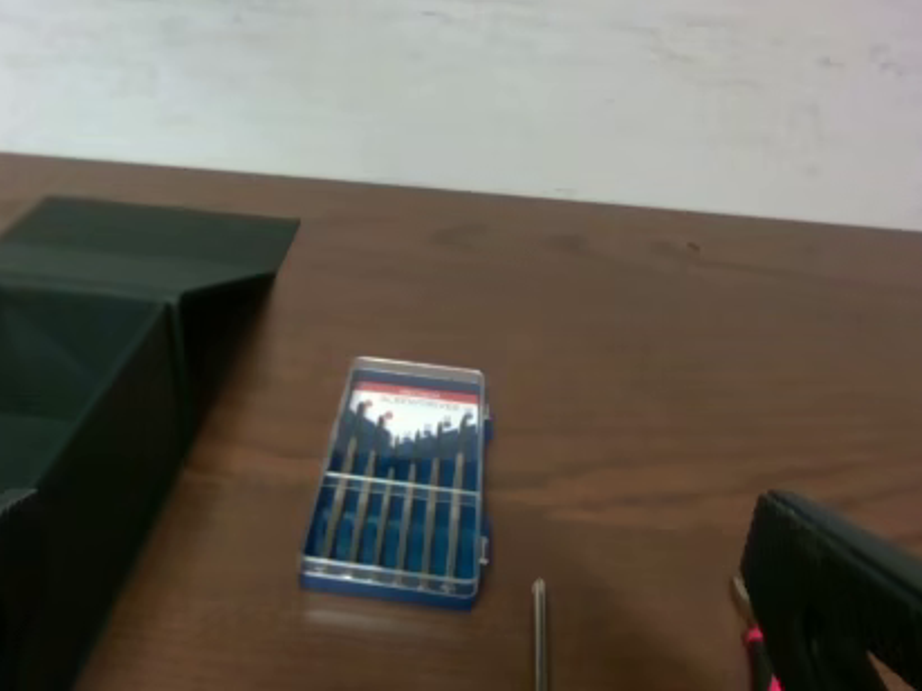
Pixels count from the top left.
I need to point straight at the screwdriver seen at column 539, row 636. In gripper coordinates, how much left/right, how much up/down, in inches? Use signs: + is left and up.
(-2.1, -6.3)
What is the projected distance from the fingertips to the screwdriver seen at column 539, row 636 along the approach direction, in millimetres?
119
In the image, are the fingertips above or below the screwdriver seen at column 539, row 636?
above
